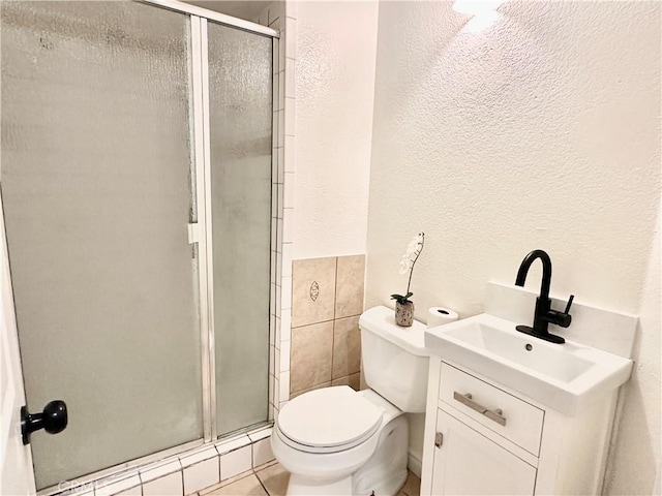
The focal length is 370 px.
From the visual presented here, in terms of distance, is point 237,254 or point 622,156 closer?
point 622,156

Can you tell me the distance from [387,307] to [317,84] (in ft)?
3.52

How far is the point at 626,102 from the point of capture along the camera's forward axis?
101cm

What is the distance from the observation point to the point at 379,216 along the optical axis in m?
1.82

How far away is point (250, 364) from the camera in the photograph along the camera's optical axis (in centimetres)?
179

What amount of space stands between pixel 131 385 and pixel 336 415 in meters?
0.84

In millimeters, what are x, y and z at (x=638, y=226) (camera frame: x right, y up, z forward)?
(835, 58, 1005)

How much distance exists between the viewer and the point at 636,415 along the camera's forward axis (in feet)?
3.40

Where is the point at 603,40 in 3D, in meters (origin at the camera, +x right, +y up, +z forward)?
(0.77, 0.59, 1.05)

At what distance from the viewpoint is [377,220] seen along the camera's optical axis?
184 centimetres

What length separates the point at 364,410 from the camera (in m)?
1.45

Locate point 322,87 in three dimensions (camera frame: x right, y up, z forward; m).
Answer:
(-0.04, 0.71, 1.65)

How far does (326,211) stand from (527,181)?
2.78 feet

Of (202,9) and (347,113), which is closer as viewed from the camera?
(202,9)

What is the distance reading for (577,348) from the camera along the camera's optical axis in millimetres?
1110

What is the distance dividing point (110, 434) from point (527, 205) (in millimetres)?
1811

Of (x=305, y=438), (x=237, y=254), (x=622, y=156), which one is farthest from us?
(x=237, y=254)

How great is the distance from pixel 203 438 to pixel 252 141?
1.36 m

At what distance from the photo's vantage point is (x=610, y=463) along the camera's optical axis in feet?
3.58

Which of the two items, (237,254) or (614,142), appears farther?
(237,254)

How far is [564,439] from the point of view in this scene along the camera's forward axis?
90 cm

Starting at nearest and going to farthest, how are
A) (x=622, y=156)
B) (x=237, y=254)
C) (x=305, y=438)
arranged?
(x=622, y=156), (x=305, y=438), (x=237, y=254)

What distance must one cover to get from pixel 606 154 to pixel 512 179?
0.28m
